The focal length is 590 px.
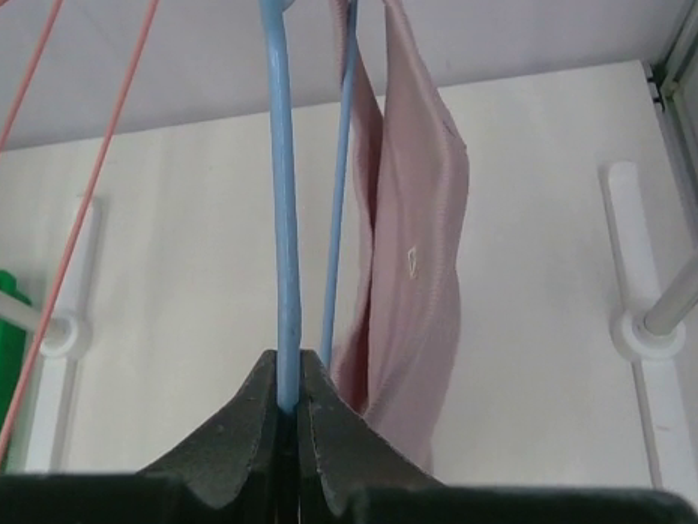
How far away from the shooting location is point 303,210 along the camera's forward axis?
2.293 ft

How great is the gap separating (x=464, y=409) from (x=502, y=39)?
1.356 ft

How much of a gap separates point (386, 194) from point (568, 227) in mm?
475

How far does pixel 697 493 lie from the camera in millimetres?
510

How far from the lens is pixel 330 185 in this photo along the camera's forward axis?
707mm

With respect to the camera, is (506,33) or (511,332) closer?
(511,332)

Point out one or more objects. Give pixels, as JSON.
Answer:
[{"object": "light-blue hanger", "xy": [282, 210]}]

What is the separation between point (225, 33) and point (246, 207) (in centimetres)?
19.9

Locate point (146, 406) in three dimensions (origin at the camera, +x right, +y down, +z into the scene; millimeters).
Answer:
(-224, 159, 630)

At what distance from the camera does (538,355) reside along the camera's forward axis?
0.593 metres

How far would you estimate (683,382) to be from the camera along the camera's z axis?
558 millimetres

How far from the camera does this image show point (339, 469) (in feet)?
0.241

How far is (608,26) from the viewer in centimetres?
67.2

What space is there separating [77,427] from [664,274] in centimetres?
63.9

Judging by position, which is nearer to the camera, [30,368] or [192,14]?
[192,14]

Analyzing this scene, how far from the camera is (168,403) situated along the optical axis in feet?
2.061

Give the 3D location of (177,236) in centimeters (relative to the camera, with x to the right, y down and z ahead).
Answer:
(-21.1, -3.1, 71.1)

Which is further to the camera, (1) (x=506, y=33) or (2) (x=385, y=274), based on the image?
(1) (x=506, y=33)
